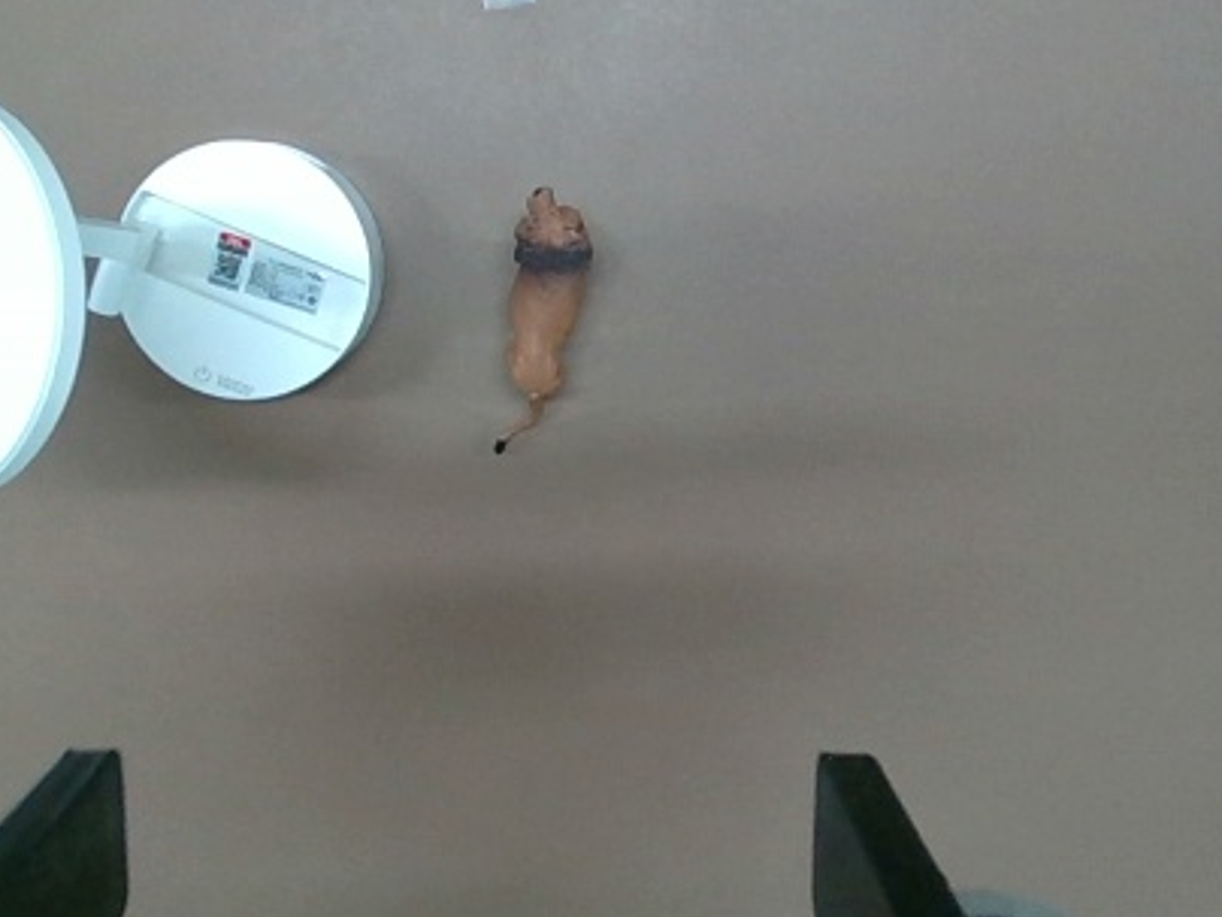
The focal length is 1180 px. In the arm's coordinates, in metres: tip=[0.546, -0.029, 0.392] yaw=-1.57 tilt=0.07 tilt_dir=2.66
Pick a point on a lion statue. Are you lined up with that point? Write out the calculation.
Lion statue: pixel (542, 310)
Going straight down, the gripper lands at: (551, 356)
Gap right in the image ≈ -0.003 m
Gap up in the image ≈ 0.023 m
Image right, in the arm's axes = (cos(yaw), sin(yaw)) = (cos(-1.57), sin(-1.57)) = (0.001, -1.000)
Image up, in the arm's axes = (-sin(yaw), cos(yaw)) = (1.000, 0.001)
Move = gap right · image right + gap up · image up = -0.003 · (0.001, -1.000) + 0.023 · (1.000, 0.001) = (0.023, 0.003) m
Goal = tip + move = (0.546, -0.029) + (0.023, 0.003) = (0.569, -0.026) m
Distance to move = √(0.023² + 0.003²) = 0.023 m
Lined up (within 0.02 m)? 0.023 ≥ 0.02, so no
